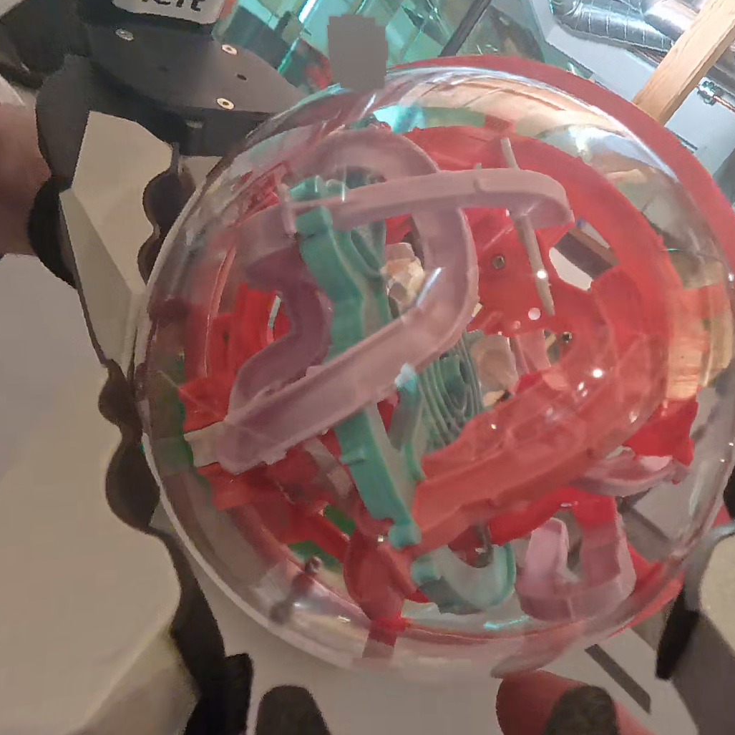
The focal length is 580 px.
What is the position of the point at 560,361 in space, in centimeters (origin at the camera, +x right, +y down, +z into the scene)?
(3.9, -0.1, 11.0)

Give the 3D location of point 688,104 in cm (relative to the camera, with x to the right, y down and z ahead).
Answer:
(229.2, -185.1, 386.3)

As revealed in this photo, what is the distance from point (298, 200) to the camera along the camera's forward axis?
0.119 meters

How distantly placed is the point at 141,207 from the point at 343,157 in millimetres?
85

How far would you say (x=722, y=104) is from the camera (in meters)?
3.704

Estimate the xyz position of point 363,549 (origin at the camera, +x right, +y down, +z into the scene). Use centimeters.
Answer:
(0.0, 3.7, 11.6)

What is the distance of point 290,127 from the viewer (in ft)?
0.433

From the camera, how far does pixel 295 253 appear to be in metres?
0.116

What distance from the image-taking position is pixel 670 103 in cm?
273.5

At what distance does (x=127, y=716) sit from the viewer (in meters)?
0.063

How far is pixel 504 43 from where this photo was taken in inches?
190.46

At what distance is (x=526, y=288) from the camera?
0.371 ft

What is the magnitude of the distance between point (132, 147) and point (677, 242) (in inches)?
6.53

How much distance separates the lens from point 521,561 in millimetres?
112
